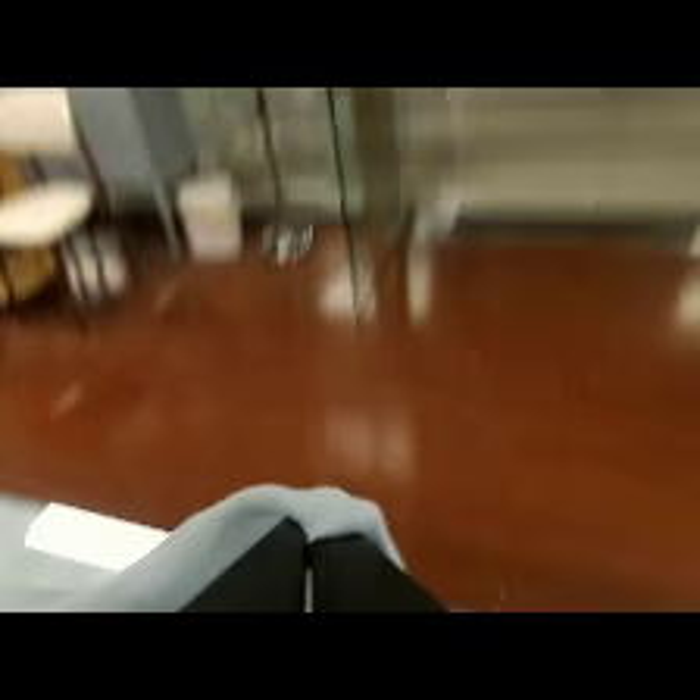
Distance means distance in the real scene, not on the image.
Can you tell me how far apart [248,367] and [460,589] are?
1.091 meters

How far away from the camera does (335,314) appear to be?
2.554 m

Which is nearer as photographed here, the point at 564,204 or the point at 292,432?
the point at 292,432

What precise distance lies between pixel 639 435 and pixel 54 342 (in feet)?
6.509

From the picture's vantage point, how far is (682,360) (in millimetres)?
2086

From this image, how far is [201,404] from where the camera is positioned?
88.00 inches

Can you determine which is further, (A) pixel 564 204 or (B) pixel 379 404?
(A) pixel 564 204

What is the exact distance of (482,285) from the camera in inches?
101.48

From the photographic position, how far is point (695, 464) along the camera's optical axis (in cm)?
176.4

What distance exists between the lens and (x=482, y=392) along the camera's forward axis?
6.867ft

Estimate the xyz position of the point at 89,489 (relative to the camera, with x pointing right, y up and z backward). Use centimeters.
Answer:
(-59.7, -27.6, -199.2)

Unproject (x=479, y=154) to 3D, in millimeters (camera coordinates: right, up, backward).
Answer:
(684, 916, -2792)

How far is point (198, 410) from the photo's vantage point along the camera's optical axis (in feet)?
7.248

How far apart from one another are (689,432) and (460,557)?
2.386 ft

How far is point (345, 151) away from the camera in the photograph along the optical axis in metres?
2.790

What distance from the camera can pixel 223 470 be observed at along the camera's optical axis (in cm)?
197.8

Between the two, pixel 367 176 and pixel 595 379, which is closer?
pixel 595 379

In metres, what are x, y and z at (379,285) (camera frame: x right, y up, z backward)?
(0.281, 0.387, -2.663)

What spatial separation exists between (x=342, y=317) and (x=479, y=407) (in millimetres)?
681

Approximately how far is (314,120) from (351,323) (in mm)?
884

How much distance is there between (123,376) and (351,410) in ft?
2.687
